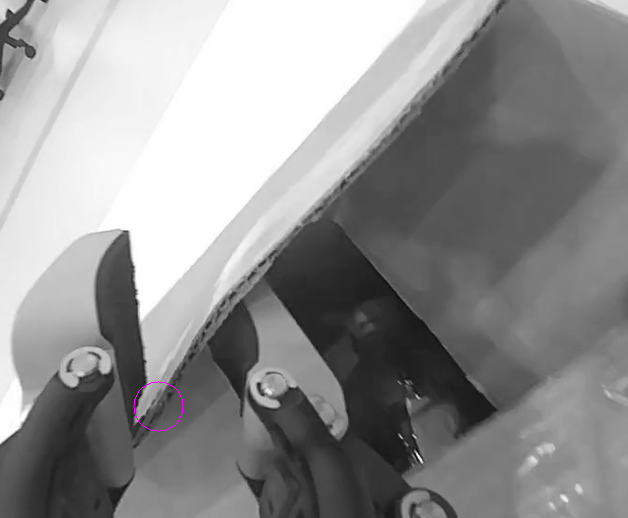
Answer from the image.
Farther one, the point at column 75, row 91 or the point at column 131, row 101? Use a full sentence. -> Seen from the camera, of the point at column 75, row 91 and the point at column 131, row 101 the further one is the point at column 75, row 91.
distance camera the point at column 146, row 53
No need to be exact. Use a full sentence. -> The distance between the camera and the point at column 146, row 53 comes out to 5 ft.
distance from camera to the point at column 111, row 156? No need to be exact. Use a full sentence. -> The distance from the camera to the point at column 111, row 156 is 5 ft.
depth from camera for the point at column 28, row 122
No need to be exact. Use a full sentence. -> The camera sees the point at column 28, row 122 at a depth of 7 ft.
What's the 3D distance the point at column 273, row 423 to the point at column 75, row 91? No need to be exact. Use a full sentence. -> distance from the point at column 273, row 423 to the point at column 75, row 91 is roughly 7 ft
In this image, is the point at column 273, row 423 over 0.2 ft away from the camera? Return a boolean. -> true
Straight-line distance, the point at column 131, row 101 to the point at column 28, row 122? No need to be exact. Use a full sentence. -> Taking depth into account, the point at column 131, row 101 and the point at column 28, row 122 are 3 ft apart.
